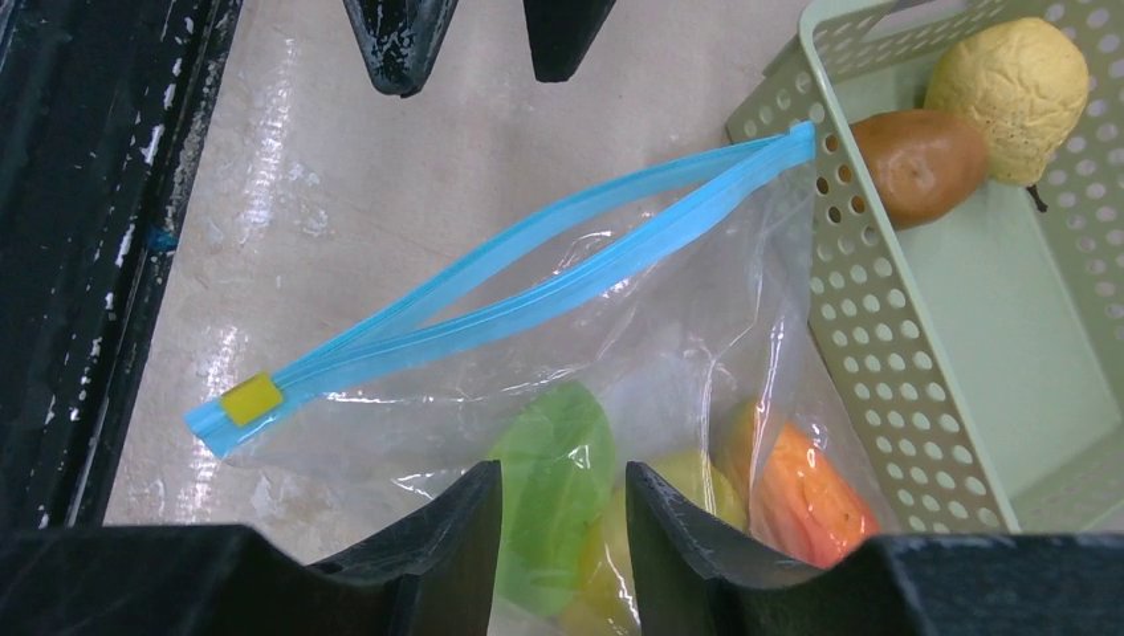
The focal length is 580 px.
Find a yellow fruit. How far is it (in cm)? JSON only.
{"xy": [1009, 82], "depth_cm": 29.5}
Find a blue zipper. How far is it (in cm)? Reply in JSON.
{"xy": [353, 361], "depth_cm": 17.5}
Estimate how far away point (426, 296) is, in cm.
19.9
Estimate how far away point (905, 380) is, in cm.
26.3
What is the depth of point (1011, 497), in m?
0.336
